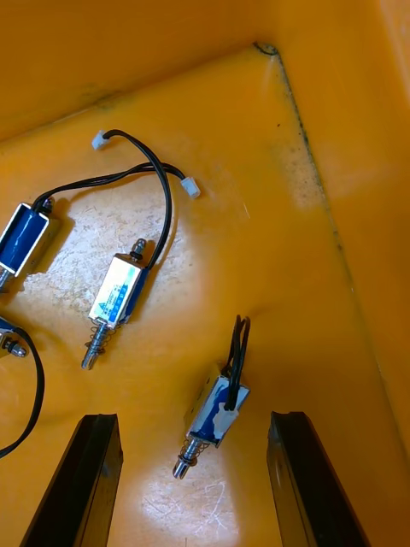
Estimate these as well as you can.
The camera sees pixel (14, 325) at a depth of 6.3 inches.
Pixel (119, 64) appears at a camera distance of 5.2 inches.
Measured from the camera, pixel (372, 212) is 4.4 inches away.
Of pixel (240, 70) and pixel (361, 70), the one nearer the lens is pixel (361, 70).
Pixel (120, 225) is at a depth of 6.0 inches.
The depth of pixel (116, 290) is 5.5 inches.
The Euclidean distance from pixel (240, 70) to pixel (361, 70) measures 2.6 inches.
